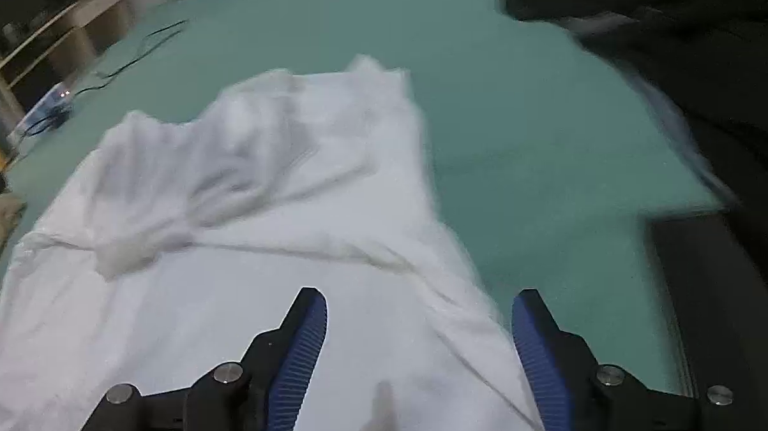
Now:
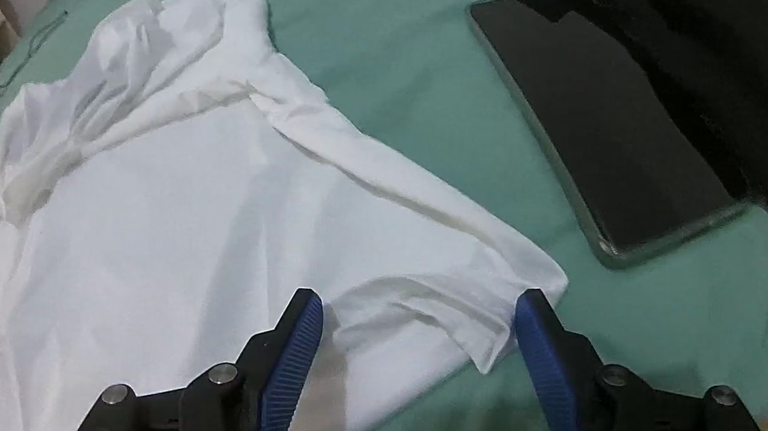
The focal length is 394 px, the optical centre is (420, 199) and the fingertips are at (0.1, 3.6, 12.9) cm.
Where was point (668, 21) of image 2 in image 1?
out of view
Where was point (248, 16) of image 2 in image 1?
[405, 148]
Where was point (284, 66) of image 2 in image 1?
[450, 252]
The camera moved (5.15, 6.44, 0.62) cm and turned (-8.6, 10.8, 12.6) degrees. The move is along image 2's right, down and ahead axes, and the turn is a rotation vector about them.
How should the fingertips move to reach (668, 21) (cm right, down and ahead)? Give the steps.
Same point in image 1: out of view, so can't triangulate
Depth: about 14.6 cm
Right of the camera: about 11.8 cm
Down from the camera: about -8.5 cm
From the fingertips = (right, down, depth) - fingertips = (11.8, -8.5, 14.6) - (0.1, 3.6, 12.9) = (11.7, -12.1, 1.7) cm
Is that point where the fingertips would close? no
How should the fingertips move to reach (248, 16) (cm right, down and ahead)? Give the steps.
Same point in image 1: (405, 148)
Lens distortion: too large to triangulate
Depth: about 22.9 cm
Right of the camera: about -11.7 cm
Down from the camera: about -12.5 cm
From the fingertips = (right, down, depth) - fingertips = (-11.7, -12.5, 22.9) - (0.1, 3.6, 12.9) = (-11.8, -16.1, 10.0) cm
Is that point where the fingertips would close? no
